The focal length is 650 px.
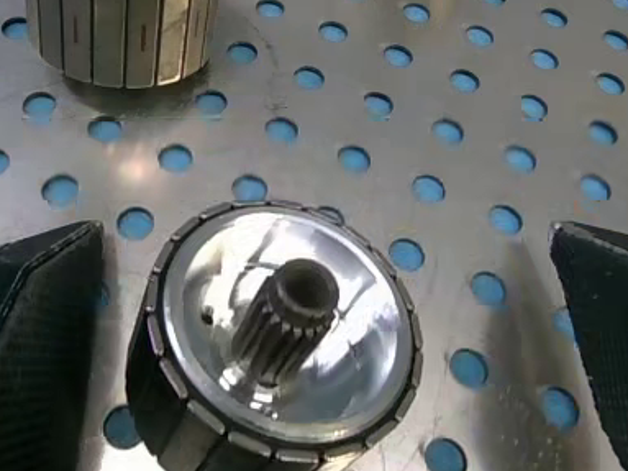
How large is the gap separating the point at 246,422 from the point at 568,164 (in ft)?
0.315

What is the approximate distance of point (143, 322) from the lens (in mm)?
84

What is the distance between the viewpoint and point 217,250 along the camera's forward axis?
87 millimetres

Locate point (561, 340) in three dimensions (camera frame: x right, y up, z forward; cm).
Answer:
(4.3, -1.8, 11.8)

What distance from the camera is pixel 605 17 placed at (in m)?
0.170

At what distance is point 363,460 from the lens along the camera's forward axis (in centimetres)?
10.1

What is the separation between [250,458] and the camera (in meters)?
0.078

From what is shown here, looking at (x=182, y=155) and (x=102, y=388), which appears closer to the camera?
(x=102, y=388)

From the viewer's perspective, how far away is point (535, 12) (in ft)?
0.543

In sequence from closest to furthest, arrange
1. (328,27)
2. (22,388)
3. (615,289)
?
(22,388) → (615,289) → (328,27)

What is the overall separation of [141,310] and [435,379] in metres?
0.050

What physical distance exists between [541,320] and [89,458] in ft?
0.258

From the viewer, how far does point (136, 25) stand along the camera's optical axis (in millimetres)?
106

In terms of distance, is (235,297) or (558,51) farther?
(558,51)

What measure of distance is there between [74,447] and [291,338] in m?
0.038

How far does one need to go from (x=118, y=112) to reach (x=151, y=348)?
6.0 centimetres

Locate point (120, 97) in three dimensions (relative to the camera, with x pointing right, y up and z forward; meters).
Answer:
(-0.039, 0.028, 0.124)

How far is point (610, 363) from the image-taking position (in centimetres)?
9.1

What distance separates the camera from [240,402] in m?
0.078

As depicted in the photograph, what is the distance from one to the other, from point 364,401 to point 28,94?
0.282ft

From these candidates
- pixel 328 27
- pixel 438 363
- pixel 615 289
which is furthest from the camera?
pixel 328 27

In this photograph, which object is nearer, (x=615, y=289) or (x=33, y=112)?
(x=615, y=289)

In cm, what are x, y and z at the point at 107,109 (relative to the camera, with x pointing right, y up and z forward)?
(-4.1, 2.5, 12.2)
